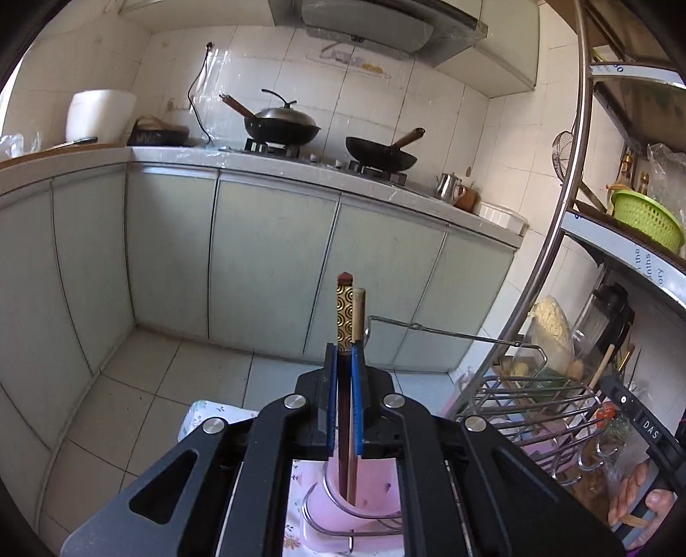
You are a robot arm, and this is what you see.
What is the depth value of the spot at x=259, y=444?
Answer:
0.058 m.
How far off is the spot at x=440, y=70 from whoever took this picture?
Answer:
1.023 m.
How much more distant from the viewpoint is the spot at x=272, y=96 than the spot at x=223, y=220?
Answer:
0.272 m.
Estimate how far the spot at x=223, y=220 lies from the spot at x=272, y=96 in the physical scene.
Answer:
0.777 m.
From the camera's point of view, which is nearer: the spot at x=476, y=379 or the spot at x=221, y=333?
Answer:
The spot at x=476, y=379.
